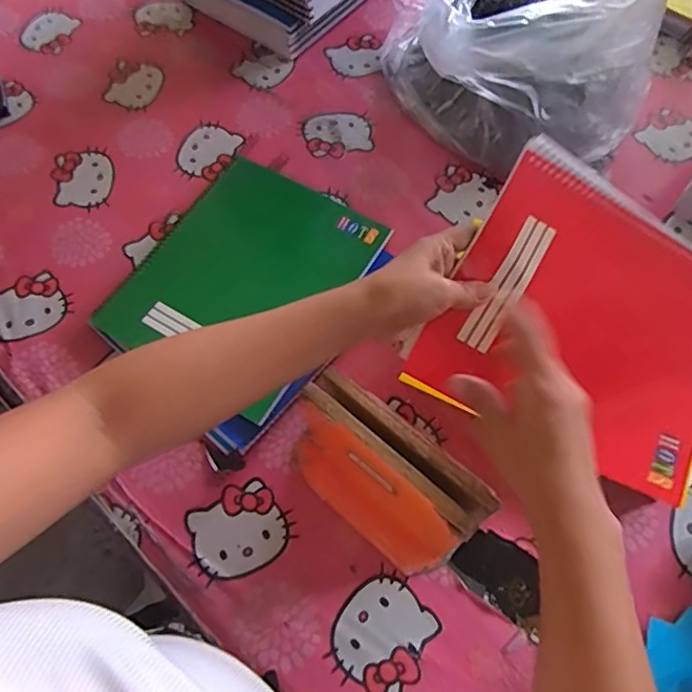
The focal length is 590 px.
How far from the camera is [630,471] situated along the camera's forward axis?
48.5cm

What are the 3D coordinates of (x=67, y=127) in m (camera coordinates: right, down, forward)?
(-0.339, -0.266, 0.697)

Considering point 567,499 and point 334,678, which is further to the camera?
point 334,678

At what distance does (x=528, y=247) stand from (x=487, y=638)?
306 millimetres

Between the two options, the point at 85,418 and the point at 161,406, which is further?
the point at 161,406

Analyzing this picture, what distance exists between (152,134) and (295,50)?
8.32 inches

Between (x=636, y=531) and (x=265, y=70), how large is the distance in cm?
66.0

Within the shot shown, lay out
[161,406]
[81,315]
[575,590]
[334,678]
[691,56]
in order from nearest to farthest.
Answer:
[575,590]
[161,406]
[334,678]
[81,315]
[691,56]

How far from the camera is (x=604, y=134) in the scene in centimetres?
63.8

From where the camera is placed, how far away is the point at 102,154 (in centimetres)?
68.0

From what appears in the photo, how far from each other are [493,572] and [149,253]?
442mm

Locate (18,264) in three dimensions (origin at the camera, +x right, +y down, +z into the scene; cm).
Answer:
(-34.7, -8.6, 61.0)

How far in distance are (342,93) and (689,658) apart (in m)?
0.669

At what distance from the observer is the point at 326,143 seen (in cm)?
69.4

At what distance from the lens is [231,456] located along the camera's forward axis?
1.722 ft

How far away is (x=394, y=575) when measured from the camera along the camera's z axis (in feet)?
1.600

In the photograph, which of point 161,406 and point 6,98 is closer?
point 161,406

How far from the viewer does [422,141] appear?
2.263ft

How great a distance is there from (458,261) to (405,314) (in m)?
0.069

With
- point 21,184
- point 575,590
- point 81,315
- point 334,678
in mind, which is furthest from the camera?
point 21,184

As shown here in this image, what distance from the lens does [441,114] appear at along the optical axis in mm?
674

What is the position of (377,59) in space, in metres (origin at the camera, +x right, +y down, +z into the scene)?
(0.041, -0.374, 0.753)

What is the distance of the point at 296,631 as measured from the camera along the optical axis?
0.467 m
